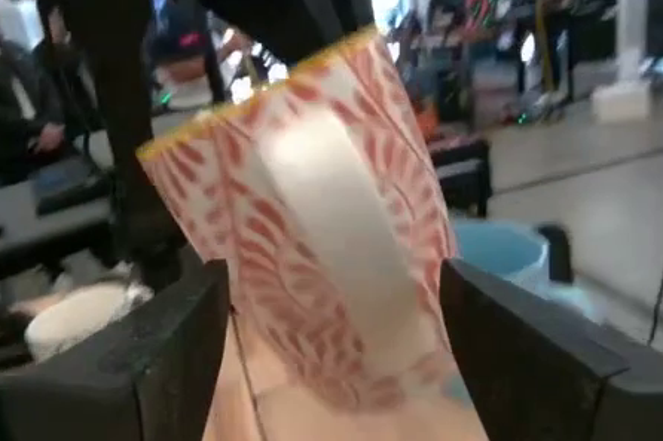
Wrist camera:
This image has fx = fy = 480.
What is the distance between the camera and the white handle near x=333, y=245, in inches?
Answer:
4.9 inches.
